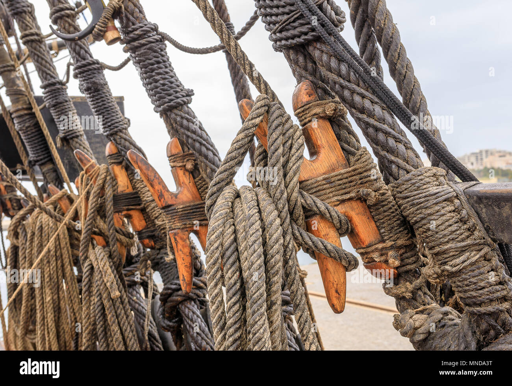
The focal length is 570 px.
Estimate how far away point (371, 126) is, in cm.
99.0
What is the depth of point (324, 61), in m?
1.009
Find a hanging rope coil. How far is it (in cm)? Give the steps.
Position in the image: (249, 245)
Opposite edges: (255, 347), (267, 97)
Size in the image = √((267 - 255)² + (347 - 97)²) = 250 px
Actual size ≈ 38.4 cm
Distance from the camera = focal length × actual size / size in the image = 570 × 38.4 / 250 = 87.6 cm
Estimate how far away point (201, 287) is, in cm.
142.4
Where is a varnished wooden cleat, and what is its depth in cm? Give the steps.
Position in the image: (318, 168)
Opposite edges: (296, 89), (343, 310)
Size in the image = √((343 - 296)² + (310 - 89)²) = 226 px
Actual size ≈ 39.4 cm
Distance from the camera = focal length × actual size / size in the image = 570 × 39.4 / 226 = 99.4 cm
